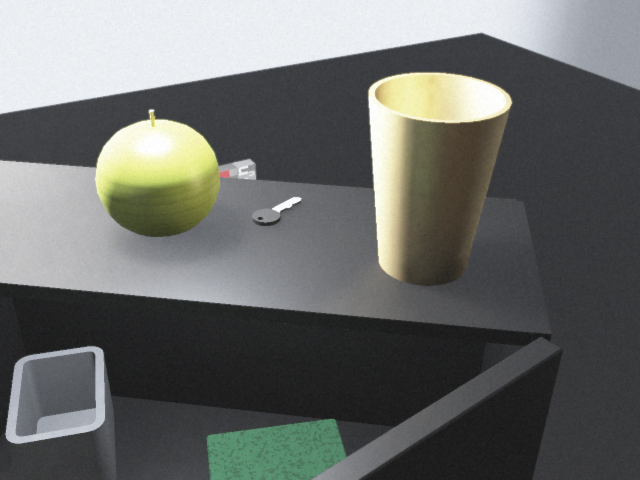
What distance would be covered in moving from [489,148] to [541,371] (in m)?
0.12

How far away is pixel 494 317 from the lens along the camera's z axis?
0.41 m

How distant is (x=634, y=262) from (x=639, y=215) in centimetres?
48.0

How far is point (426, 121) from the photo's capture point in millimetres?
369

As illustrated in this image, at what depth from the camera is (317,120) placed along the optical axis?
4750mm

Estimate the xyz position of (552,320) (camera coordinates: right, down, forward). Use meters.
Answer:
(0.935, 0.324, 2.964)

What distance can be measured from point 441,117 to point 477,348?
23.0cm

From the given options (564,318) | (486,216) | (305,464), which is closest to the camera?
(486,216)

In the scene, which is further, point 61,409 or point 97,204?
point 61,409

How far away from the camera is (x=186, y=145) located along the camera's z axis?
17.46 inches

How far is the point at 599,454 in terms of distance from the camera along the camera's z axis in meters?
2.36

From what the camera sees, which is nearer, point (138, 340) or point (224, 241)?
point (224, 241)

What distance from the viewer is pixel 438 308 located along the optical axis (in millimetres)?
414

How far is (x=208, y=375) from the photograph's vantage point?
25.60 inches

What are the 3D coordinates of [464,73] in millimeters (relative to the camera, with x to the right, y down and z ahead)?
(1098, -1265, 5603)

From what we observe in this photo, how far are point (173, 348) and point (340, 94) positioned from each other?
4.67 meters

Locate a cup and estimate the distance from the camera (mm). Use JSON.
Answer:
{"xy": [432, 170], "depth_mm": 385}

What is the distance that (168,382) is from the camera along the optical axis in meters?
0.66
